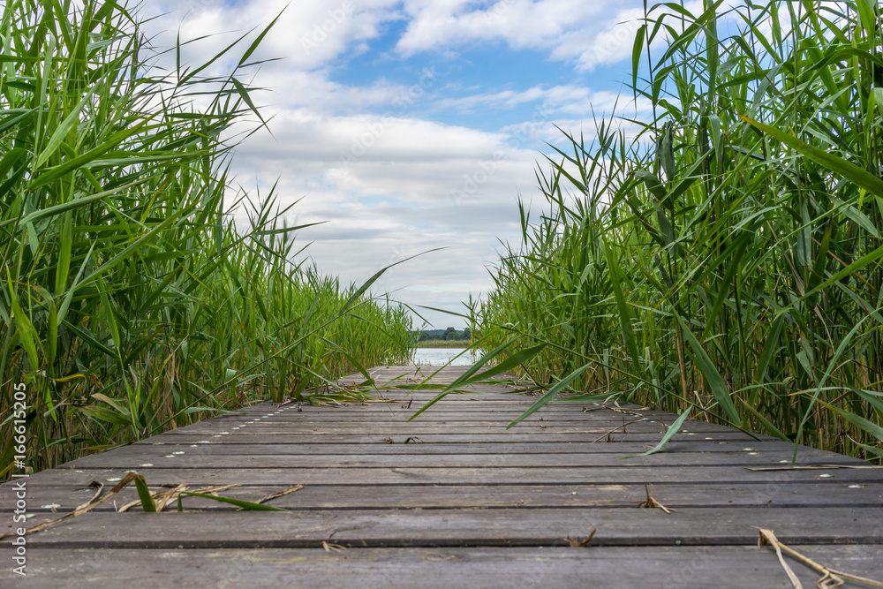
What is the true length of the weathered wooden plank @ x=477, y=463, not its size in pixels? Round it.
128 cm
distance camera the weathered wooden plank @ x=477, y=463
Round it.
120 cm
